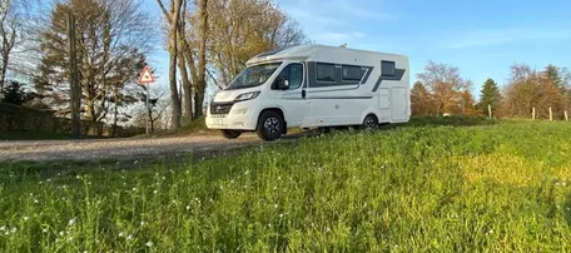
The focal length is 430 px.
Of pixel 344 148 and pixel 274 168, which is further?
pixel 344 148

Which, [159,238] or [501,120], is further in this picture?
[501,120]

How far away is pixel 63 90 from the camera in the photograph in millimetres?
32032

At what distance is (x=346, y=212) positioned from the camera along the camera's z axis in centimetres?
396

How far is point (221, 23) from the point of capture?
29277 millimetres

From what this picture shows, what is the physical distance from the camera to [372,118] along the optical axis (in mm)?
13633

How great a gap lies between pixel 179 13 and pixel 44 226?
16.3m

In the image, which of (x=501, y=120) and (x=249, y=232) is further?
(x=501, y=120)

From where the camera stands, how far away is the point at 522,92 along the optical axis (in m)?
44.3

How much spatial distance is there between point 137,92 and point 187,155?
28926mm

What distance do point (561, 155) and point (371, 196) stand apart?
156 inches

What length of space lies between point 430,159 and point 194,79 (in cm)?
1560

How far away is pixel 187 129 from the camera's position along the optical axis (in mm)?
16217

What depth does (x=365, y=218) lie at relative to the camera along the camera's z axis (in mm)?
3928

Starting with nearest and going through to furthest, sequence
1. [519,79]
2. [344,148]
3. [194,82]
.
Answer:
[344,148]
[194,82]
[519,79]

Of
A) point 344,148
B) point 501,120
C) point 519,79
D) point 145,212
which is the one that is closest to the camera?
point 145,212

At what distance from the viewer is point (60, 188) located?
4532 millimetres

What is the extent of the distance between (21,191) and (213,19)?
1027 inches

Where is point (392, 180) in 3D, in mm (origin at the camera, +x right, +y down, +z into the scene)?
(1391, 699, 5486)

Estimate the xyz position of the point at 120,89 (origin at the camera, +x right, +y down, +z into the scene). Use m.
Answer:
(-12.67, -2.90, 33.77)

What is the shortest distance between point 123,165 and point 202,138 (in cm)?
579

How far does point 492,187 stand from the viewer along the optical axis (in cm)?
502

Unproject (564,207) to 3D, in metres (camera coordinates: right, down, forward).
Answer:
(2.73, 0.79, 4.08)
